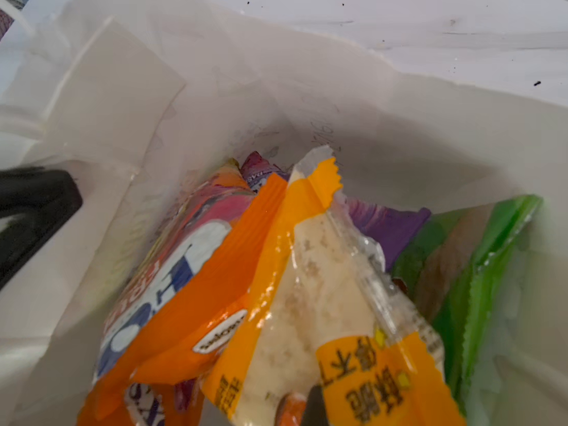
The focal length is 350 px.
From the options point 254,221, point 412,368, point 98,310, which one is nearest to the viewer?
point 412,368

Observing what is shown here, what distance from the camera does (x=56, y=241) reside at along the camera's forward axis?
141 mm

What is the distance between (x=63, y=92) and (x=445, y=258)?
0.532ft

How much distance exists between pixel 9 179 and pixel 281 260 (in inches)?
3.26

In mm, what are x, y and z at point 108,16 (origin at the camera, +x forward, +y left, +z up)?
(111, 51, 55)

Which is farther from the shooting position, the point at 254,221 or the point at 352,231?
the point at 254,221

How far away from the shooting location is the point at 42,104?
112 millimetres

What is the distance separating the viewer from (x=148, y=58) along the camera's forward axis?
129mm

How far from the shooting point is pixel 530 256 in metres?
0.115

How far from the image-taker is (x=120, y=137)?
139 millimetres

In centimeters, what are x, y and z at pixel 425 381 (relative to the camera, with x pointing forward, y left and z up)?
(7.6, -3.3, -3.6)

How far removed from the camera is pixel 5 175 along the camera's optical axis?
4.40 inches

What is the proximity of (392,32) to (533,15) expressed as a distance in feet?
0.540

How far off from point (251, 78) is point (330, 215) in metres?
0.087

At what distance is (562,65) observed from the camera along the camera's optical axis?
34.4 centimetres

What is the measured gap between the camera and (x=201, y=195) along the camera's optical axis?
0.168 m

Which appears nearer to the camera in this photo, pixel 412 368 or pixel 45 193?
pixel 412 368

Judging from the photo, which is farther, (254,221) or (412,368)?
(254,221)

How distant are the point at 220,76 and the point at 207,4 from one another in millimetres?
32

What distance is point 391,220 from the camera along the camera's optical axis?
0.148m

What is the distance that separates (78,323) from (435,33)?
41.8 centimetres

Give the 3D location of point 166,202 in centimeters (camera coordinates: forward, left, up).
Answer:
(17.9, 5.6, 0.5)

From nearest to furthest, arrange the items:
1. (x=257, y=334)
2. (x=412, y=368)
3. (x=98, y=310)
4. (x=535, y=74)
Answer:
(x=412, y=368)
(x=257, y=334)
(x=98, y=310)
(x=535, y=74)
